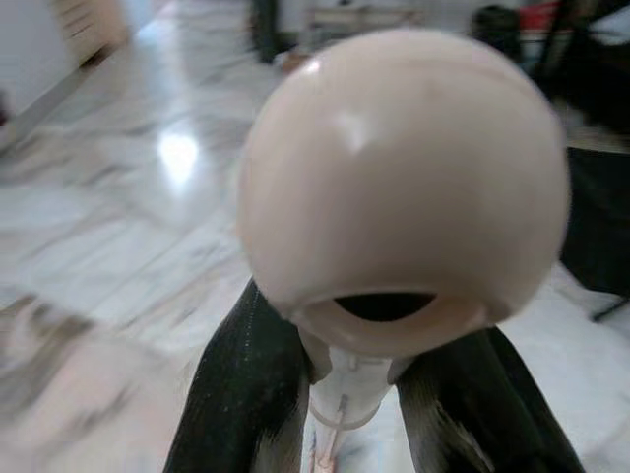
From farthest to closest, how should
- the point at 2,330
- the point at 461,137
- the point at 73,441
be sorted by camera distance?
1. the point at 2,330
2. the point at 73,441
3. the point at 461,137

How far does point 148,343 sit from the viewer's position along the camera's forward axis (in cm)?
93.0

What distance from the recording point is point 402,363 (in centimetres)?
7.1

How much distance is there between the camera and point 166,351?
3.002ft

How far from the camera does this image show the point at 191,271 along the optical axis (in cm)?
109.7

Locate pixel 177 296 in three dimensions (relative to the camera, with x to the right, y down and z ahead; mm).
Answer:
(-362, 150, 1031)

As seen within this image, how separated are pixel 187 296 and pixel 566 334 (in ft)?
3.061

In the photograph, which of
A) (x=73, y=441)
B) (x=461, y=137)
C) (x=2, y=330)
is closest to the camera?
(x=461, y=137)

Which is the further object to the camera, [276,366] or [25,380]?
[25,380]

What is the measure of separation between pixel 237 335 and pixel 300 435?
20 mm

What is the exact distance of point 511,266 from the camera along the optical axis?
6.0cm

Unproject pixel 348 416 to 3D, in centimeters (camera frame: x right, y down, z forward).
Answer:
(0.8, 4.6, 10.2)

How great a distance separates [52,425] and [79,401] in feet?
0.193

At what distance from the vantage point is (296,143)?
5.5 centimetres

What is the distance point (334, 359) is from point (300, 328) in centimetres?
1.0

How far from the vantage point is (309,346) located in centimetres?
6.7

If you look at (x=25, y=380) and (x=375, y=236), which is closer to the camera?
(x=375, y=236)

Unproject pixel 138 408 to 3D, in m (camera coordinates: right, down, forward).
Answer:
(-0.373, 0.353, 0.827)

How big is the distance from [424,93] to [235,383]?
0.157 ft

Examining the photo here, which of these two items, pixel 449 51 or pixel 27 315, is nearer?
pixel 449 51

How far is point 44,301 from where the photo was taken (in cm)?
101.7

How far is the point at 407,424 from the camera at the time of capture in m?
0.080

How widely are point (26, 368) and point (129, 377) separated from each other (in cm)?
23.9
